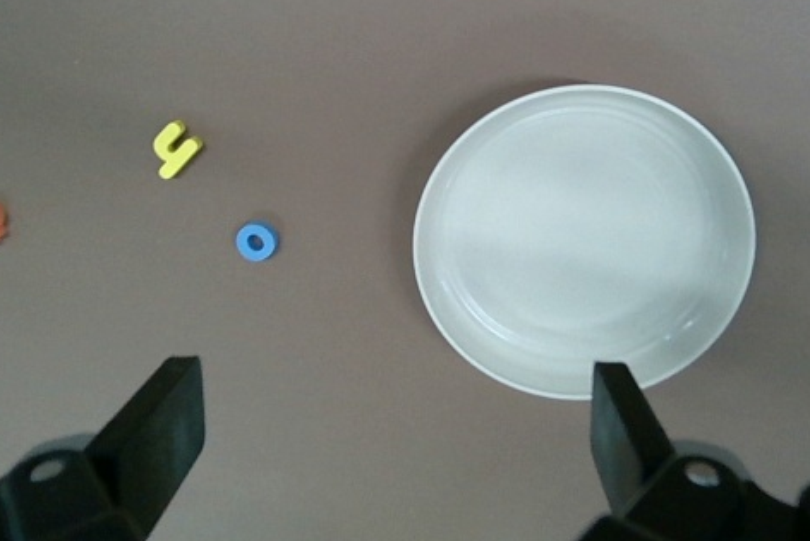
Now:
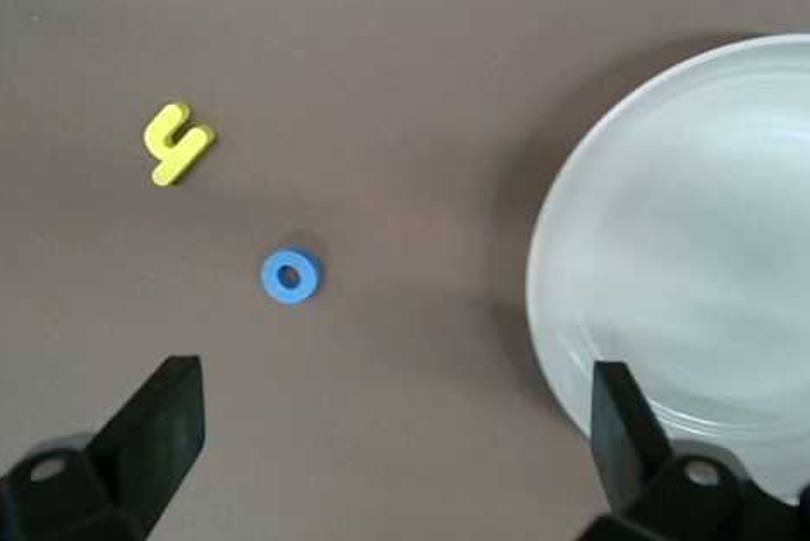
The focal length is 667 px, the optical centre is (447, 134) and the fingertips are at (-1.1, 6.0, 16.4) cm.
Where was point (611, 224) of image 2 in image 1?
[474, 208]
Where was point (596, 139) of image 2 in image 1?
[455, 151]
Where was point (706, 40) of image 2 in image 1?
[535, 84]
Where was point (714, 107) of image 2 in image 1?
[542, 128]
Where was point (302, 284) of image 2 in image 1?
[264, 248]
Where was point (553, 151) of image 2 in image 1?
[433, 156]
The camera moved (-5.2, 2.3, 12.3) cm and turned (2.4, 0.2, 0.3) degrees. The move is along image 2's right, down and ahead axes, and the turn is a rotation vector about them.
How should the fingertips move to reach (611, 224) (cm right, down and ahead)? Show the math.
Match in image 1: (474, 208)
Lens distortion: small
Corrected for the turn = (474, 208) rotated by (-2.4, -0.2, -0.3) degrees = (472, 236)
Disparity in x = 472 - 611 = -139 px
Pixels from centre = 472 - 447 = 25 px
Depth = (focal length × move right - pixels from centre × move ahead) / disparity = (667 × (-5.2) - 25 × 12.3) / (-139) = (-3468.4 - 307.5) / (-139) = -3775.9 / (-139) = 27.2 cm
Right of the camera = (x - centre x) × depth / focal length = (611 - 447) × 27.2 / 667 = 6.7 cm
Down from the camera = (y - centre y) × depth / focal length = (224 - 134) × 27.2 / 667 = 3.7 cm
From the fingertips = (right, down, depth) - fingertips = (6.7, 3.7, 27.2) - (-1.1, 6.0, 16.4) = (7.8, -2.3, 10.8) cm
Would closing now pinch that exact spot? no
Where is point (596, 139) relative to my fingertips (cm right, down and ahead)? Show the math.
Match in image 1: (455, 151)
Lens distortion: small
Corrected for the turn = (455, 151) rotated by (-2.4, -0.2, -0.3) degrees = (453, 179)
Disparity in x = 453 - 596 = -143 px
Pixels from centre = 453 - 447 = 6 px
Depth = (focal length × move right - pixels from centre × move ahead) / disparity = (667 × (-5.2) - 6 × 12.3) / (-143) = (-3468.4 - 73.8) / (-143) = -3542.2 / (-143) = 24.8 cm
Right of the camera = (x - centre x) × depth / focal length = (596 - 447) × 24.8 / 667 = 5.5 cm
Down from the camera = (y - centre y) × depth / focal length = (139 - 134) × 24.8 / 667 = 0.2 cm
From the fingertips = (right, down, depth) - fingertips = (5.5, 0.2, 24.8) - (-1.1, 6.0, 16.4) = (6.6, -5.8, 8.4) cm
Would closing now pinch that exact spot? no
